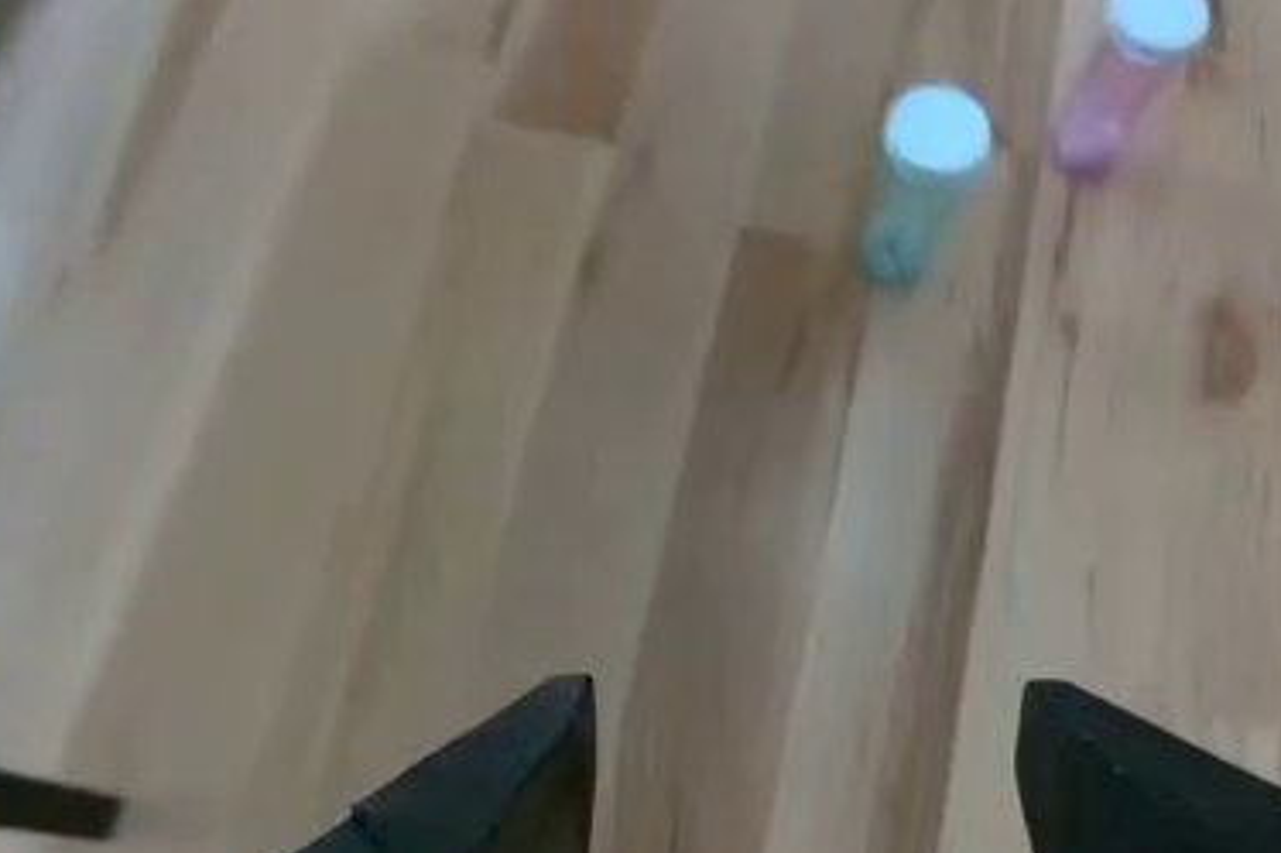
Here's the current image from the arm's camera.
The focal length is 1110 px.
Gust hitting the white cap located at [1155, 1] on its centre-facing side: would it move right or left in the photo?
Answer: right
Starting from the centre of the picture, which direction leads toward the pale green white-capped bottle located at [936, 135], right or left?
Answer: right
Which way, left or right, would the white cap located at [1155, 1] travel in the picture if someone kicked it straight at the pale green white-capped bottle located at [936, 135]?
Answer: left
